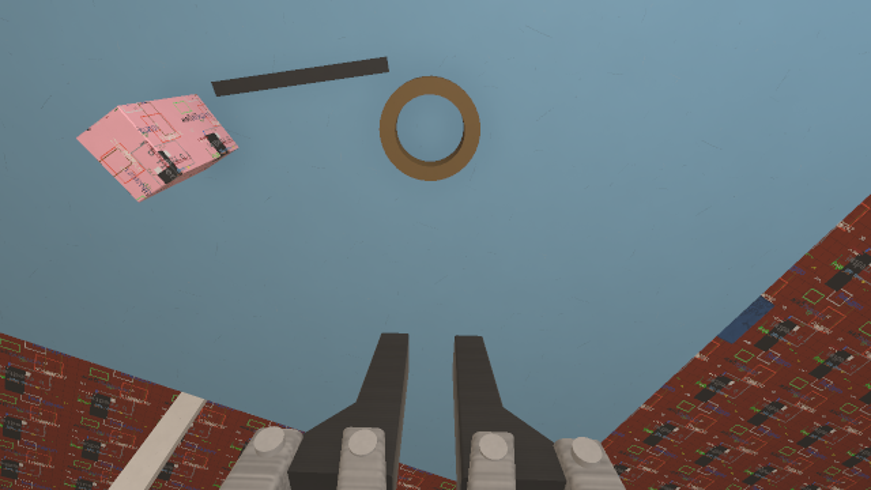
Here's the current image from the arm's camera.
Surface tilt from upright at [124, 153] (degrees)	90°
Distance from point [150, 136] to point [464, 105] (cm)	29 cm
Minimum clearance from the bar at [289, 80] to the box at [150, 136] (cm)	2 cm
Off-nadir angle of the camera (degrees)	26°
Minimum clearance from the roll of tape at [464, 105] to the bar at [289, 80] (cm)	2 cm
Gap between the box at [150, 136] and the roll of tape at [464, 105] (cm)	17 cm
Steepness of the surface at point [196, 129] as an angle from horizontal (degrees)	90°
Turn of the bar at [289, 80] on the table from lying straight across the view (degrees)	7°
